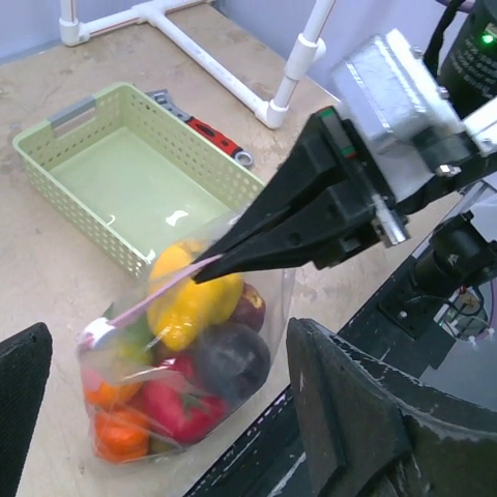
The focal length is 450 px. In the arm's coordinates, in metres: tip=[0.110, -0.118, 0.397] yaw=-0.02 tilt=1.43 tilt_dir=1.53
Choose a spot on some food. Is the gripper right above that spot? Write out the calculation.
Food: at (230, 354)
Going straight down, the gripper lands at: (128, 477)
Error right in the picture: about 0.064 m
Error up in the picture: about 0.062 m
Picture right, in the arm's axes = (cos(yaw), sin(yaw)) = (cos(-0.02), sin(-0.02)) = (1.000, -0.020)
Picture up, in the arm's axes = (-sin(yaw), cos(yaw)) = (0.020, 1.000)
Move = error right * picture right + error up * picture up = 0.064 * (1.000, -0.020) + 0.062 * (0.020, 1.000) = (0.065, 0.061) m
Target = tip + move = (0.110, -0.118) + (0.065, 0.061) = (0.175, -0.057) m
Distance to move = sqrt(0.065^2 + 0.061^2) = 0.089 m
Lined up (within 0.02 m)? 0.089 >= 0.02, so no
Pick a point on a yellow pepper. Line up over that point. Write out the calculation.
Yellow pepper: at (197, 305)
Going straight down, the gripper lands at: (128, 477)
Error right in the picture: about 0.031 m
Error up in the picture: about 0.081 m
Picture right, in the arm's axes = (cos(yaw), sin(yaw)) = (cos(-0.02), sin(-0.02)) = (1.000, -0.020)
Picture up, in the arm's axes = (-sin(yaw), cos(yaw)) = (0.020, 1.000)
Move = error right * picture right + error up * picture up = 0.031 * (1.000, -0.020) + 0.081 * (0.020, 1.000) = (0.033, 0.080) m
Target = tip + move = (0.110, -0.118) + (0.033, 0.080) = (0.143, -0.038) m
Distance to move = sqrt(0.033^2 + 0.080^2) = 0.087 m
Lined up to begin with (within 0.02 m)? 0.087 >= 0.02, so no
